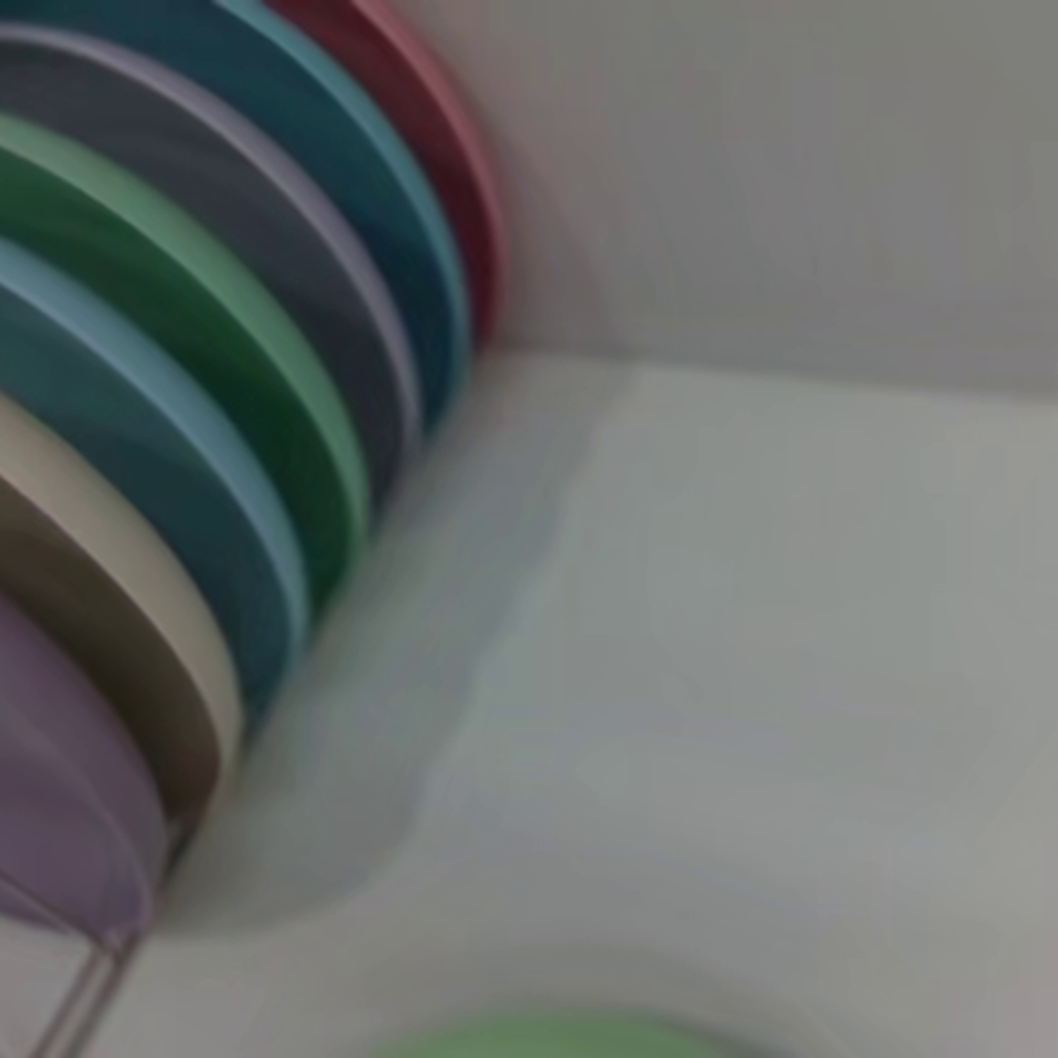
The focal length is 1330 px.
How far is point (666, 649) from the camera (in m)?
0.408
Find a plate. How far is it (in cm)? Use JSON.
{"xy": [36, 519], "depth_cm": 29.6}
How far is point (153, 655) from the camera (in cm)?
32.1
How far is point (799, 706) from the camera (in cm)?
38.3
